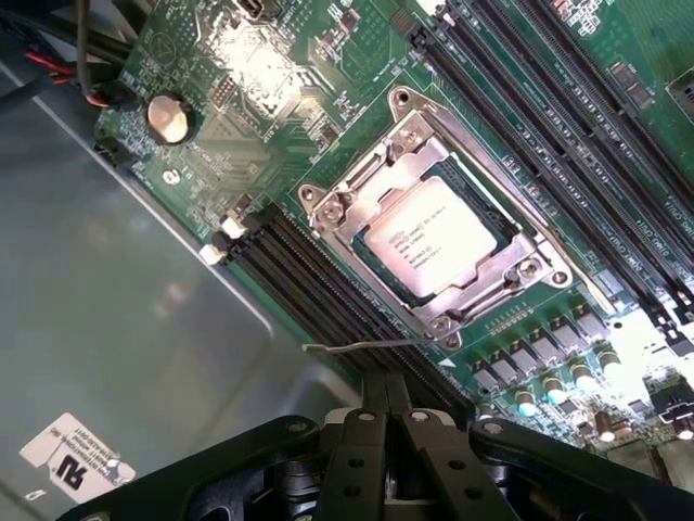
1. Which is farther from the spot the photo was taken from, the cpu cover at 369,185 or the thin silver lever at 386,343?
thin silver lever
